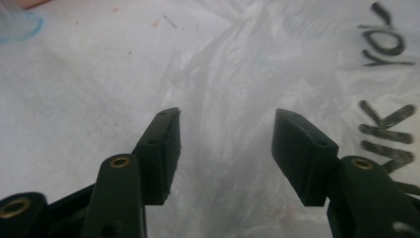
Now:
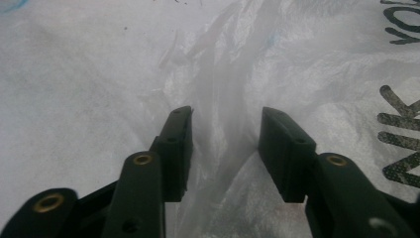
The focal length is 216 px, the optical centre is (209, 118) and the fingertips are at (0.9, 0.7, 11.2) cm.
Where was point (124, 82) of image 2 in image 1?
[130, 103]
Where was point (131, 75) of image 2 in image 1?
[136, 96]
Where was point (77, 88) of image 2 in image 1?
[88, 109]
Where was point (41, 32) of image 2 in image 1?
[53, 57]
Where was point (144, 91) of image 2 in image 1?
[148, 110]
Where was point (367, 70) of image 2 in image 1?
[347, 86]
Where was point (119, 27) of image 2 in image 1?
[124, 51]
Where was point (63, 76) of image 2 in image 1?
[75, 98]
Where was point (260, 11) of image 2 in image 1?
[251, 34]
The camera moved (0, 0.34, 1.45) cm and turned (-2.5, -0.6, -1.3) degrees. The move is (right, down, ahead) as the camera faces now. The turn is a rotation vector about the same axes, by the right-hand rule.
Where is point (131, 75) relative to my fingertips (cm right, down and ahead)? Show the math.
In image 1: (136, 96)
Lens distortion: small
With the camera's turn undone = (136, 96) rotated by (2.5, 0.6, 1.3) degrees = (139, 85)
Parallax in y = 85 - 75 = 10 px
Pixels from centre = 85 - 118 = -33 px
Depth = (focal length * move down - pixels from centre * move ahead) / parallax = (216 * 0.34 - (-33) * 1.45) / 10 = (73.44 - (-47.85)) / 10 = 121.29 / 10 = 12.1 cm
Right of the camera = (x - centre x) * depth / focal length = (131 - 209) * 12.1 / 216 = -4.4 cm
Down from the camera = (y - centre y) * depth / focal length = (75 - 118) * 12.1 / 216 = -2.4 cm
Offset = (right, down, depth) - fingertips = (-4.4, -2.4, 12.1) - (0.9, 0.7, 11.2) = (-5.3, -3.1, 0.9) cm
Would closing now pinch that exact spot? no
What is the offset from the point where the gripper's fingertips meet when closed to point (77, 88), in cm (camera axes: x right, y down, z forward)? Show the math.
In image 1: (88, 109)
Lens distortion: small
With the camera's turn undone = (88, 109) rotated by (2.5, 0.6, 1.3) degrees = (91, 97)
Parallax in x = 91 - 77 = 14 px
Pixels from centre = 91 - 209 = -118 px
Depth = (focal length * move right - pixels from centre * move ahead) / parallax = (216 * 0 - (-118) * 1.45) / 14 = (0 - (-171.1)) / 14 = 171.1 / 14 = 12.2 cm
Right of the camera = (x - centre x) * depth / focal length = (77 - 209) * 12.2 / 216 = -7.5 cm
Down from the camera = (y - centre y) * depth / focal length = (88 - 118) * 12.2 / 216 = -1.7 cm
Offset = (right, down, depth) - fingertips = (-7.5, -1.7, 12.2) - (0.9, 0.7, 11.2) = (-8.4, -2.4, 1.0) cm
Would closing now pinch that exact spot? no
